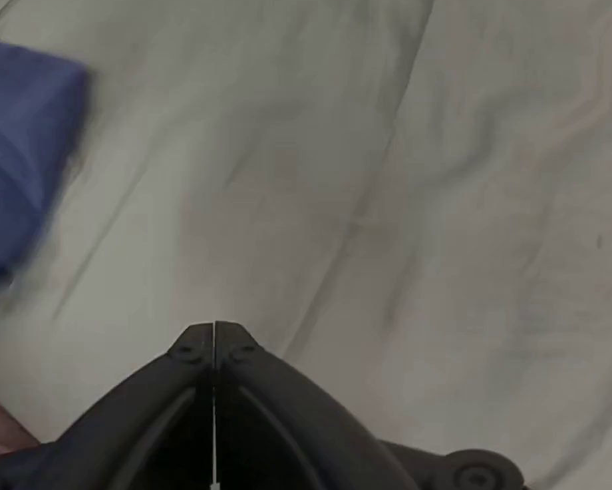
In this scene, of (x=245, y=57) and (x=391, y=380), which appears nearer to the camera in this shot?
(x=391, y=380)

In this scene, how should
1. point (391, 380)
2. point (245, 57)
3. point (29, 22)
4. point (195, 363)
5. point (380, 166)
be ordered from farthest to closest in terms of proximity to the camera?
point (29, 22) > point (245, 57) > point (380, 166) > point (391, 380) > point (195, 363)

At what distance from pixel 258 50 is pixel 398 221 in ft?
0.47

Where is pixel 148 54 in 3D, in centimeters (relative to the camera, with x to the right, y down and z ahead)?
(-11.4, -14.1, 23.7)

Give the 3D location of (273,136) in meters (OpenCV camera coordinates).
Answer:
(-0.017, -0.061, 0.207)

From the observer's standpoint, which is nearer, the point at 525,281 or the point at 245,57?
the point at 525,281

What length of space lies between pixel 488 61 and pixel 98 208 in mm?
262

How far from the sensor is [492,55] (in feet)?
0.67

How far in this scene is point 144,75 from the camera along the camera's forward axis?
0.23 m

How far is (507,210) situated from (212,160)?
0.540 feet

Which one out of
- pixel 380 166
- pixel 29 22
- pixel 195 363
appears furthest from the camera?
pixel 29 22

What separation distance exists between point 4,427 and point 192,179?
199 millimetres

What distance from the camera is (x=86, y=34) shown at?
0.26 metres

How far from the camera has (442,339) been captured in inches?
6.86

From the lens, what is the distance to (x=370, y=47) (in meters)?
0.21

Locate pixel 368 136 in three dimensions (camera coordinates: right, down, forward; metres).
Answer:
(0.035, -0.057, 0.200)

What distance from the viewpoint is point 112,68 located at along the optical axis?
23.8cm

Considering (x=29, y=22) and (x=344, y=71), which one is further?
(x=29, y=22)

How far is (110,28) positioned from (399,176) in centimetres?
26.4

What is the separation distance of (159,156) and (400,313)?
0.16 m

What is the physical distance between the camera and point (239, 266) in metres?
0.19

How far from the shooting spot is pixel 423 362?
0.17m

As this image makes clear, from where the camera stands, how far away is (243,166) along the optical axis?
204 mm
